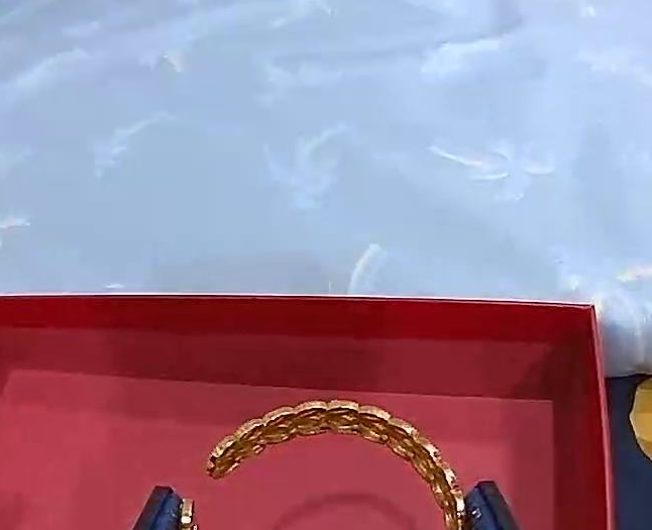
what is distance between pixel 209,86 and pixel 624,162
Give it in millimeters.

209 mm.

Pixel 593,152 vs pixel 353,343: is the first one nearer the camera?

No.

Now determine: pixel 482,197 or pixel 628,468, which is farther from the camera?

Pixel 482,197.

Ranking pixel 624,162 and pixel 209,86 by distance from the camera, which comes out farther?

Pixel 209,86.

How far away from the viewer does pixel 323,344 sit, in millimeters?

200 mm.

I need the actual distance from pixel 353,343 to pixel 482,197, not the on-screen one. Give it in millimeters.

78 mm.

Can you estimate how far pixel 628,468 is from pixel 593,152, in millimeters?

126 mm.

